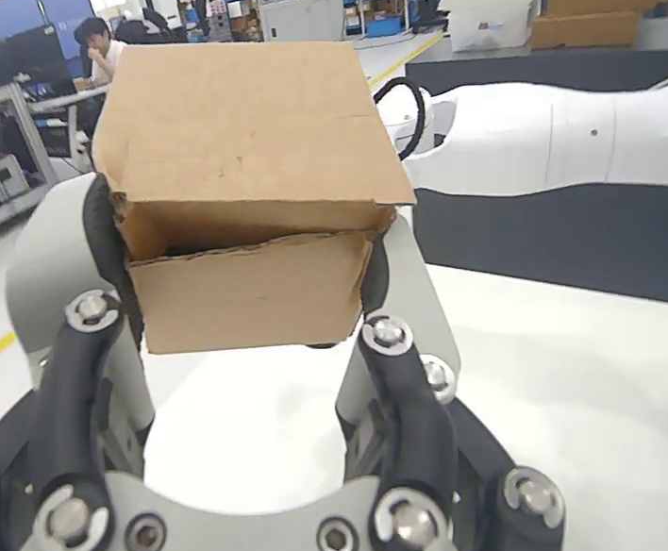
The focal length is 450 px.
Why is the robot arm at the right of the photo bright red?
The robot arm at the right is white, not bright red.
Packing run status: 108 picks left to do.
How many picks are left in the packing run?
There are 108 picks left to do.
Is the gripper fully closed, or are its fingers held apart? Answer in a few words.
Open, fingers held apart
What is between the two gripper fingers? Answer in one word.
Box
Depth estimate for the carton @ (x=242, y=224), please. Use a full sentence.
The depth at the carton @ (x=242, y=224) is 11 cm.
